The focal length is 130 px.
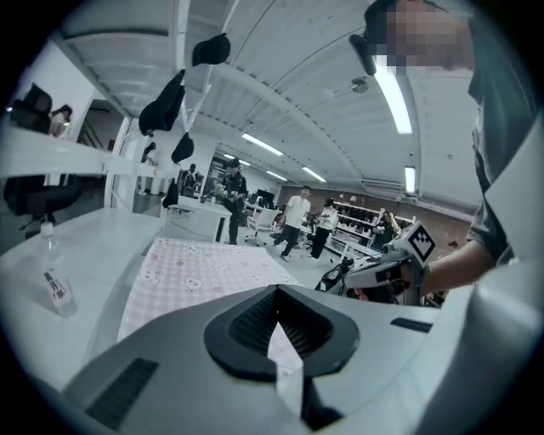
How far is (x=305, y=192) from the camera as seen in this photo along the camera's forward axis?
8.377 ft

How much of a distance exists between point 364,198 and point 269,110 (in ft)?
12.142

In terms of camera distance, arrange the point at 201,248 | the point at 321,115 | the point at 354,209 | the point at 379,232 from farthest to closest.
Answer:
the point at 354,209 → the point at 379,232 → the point at 321,115 → the point at 201,248

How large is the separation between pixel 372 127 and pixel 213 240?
3.290 meters

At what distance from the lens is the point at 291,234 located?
103.72 inches

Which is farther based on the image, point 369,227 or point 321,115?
point 369,227

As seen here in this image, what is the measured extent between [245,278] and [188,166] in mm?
4621

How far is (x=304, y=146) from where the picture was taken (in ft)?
10.137

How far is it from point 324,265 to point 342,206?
229.2 centimetres

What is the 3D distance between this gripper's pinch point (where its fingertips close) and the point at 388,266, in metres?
0.195

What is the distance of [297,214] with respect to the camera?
98.78 inches

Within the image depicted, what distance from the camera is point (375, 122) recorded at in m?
1.463

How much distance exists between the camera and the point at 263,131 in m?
2.907

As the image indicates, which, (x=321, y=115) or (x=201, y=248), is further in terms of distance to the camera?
(x=321, y=115)

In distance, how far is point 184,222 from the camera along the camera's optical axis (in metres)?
2.626

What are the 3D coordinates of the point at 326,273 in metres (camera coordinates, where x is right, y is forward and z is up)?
(0.544, 1.204, -0.569)

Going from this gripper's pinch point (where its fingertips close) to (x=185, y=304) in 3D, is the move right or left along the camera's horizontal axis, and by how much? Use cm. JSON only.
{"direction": "left", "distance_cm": 27.2}

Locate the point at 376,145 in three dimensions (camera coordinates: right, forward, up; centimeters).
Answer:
(204.8, 196.1, 146.6)

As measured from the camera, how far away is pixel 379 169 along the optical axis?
2.651 metres

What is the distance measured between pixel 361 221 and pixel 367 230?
0.341m

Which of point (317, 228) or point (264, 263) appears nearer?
point (264, 263)

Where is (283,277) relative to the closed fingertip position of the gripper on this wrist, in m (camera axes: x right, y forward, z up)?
(0.045, 0.553, -0.268)

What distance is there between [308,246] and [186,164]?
4867 mm

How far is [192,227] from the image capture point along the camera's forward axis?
8.285ft

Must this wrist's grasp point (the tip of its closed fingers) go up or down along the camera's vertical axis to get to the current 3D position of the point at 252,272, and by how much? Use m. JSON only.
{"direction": "down", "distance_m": 0.221}

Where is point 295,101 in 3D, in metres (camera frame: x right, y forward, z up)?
(0.369, 1.731, 2.013)

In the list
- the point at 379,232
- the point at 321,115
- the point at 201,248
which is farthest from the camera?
the point at 379,232
